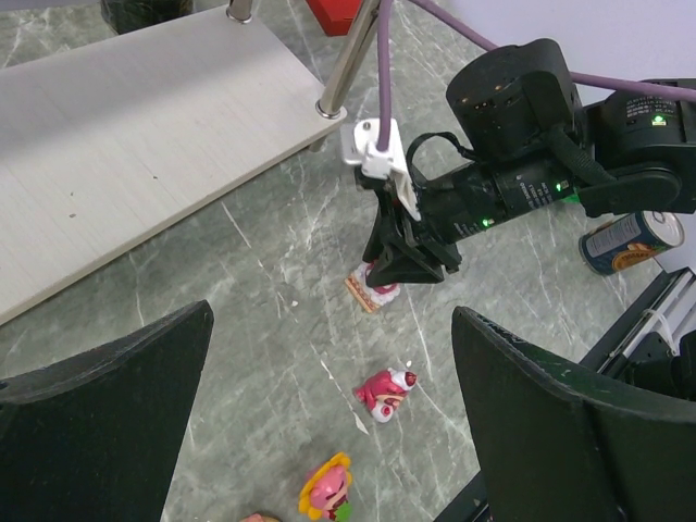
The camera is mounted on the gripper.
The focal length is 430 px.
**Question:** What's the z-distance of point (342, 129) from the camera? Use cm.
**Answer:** 30.6 cm.

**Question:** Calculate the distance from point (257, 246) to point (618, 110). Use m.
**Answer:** 0.344 m.

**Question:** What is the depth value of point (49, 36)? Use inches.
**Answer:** 18.8 in.

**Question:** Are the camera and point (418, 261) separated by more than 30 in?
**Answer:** No.

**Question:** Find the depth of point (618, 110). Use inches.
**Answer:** 11.0 in.

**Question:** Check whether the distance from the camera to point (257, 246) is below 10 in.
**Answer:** No.

